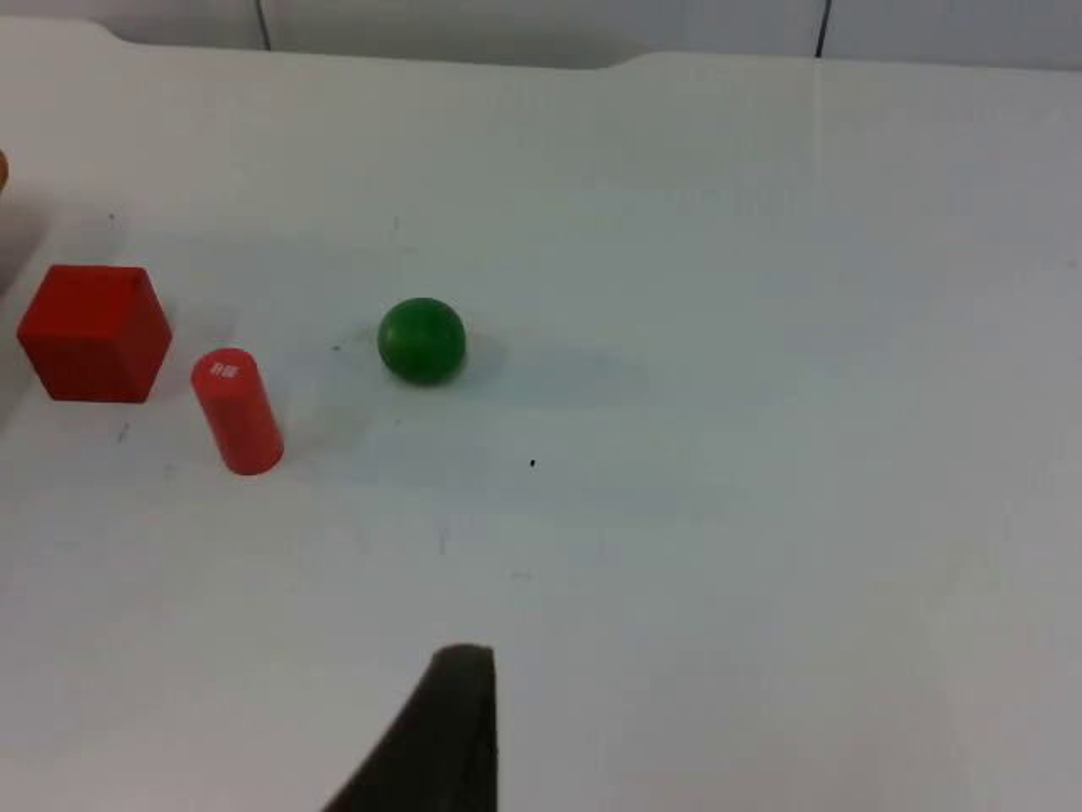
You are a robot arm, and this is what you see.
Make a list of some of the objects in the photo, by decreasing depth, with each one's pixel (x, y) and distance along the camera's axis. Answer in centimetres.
- green ball: [423, 340], 51.1 cm
- red cube: [88, 332], 49.4 cm
- red cylinder: [227, 384], 45.6 cm

